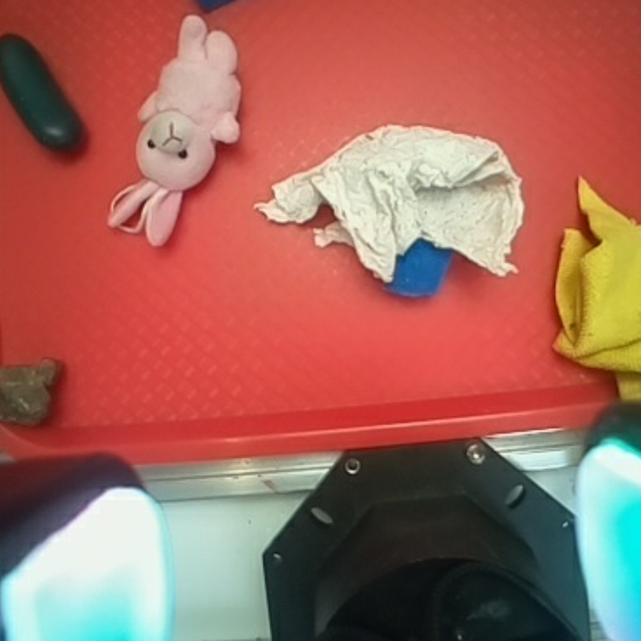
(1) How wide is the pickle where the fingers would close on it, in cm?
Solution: The pickle measures 2.6 cm across.
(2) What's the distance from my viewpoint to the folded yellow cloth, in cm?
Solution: The folded yellow cloth appears at a camera distance of 28.2 cm.
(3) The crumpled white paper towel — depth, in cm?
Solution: The picture puts the crumpled white paper towel at a depth of 27.6 cm.
